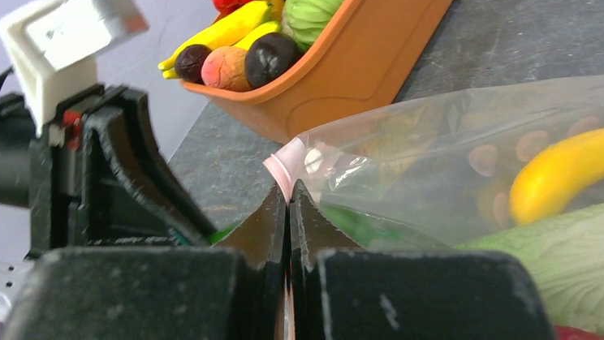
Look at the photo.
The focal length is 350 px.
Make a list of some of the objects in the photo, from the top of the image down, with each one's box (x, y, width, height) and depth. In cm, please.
yellow banana: [158, 1, 114, 76], 43.5 cm
yellow banana: [234, 21, 47, 29], 40.5 cm
dark purple fruit: [245, 32, 58, 57], 33.1 cm
dark purple fruit: [175, 45, 37, 39], 42.5 cm

